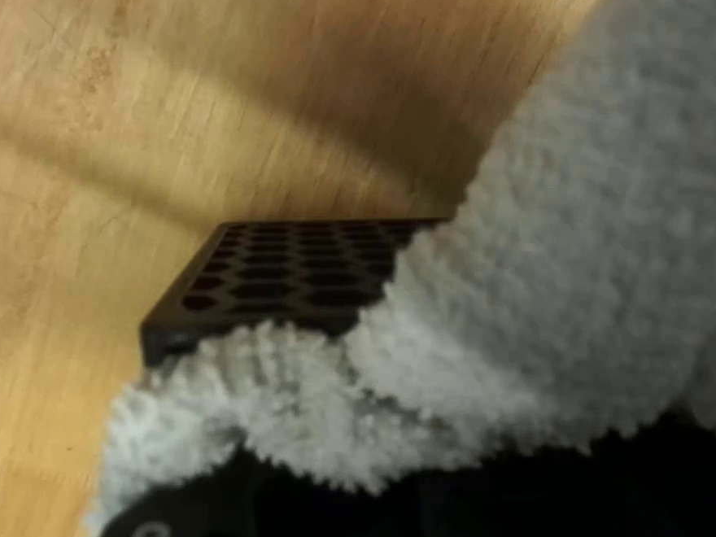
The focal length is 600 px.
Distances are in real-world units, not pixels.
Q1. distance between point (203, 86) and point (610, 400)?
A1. around 181 mm

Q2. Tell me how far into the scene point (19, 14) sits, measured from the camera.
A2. around 201 mm

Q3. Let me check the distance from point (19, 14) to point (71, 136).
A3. around 43 mm

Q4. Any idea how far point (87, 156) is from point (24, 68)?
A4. around 36 mm

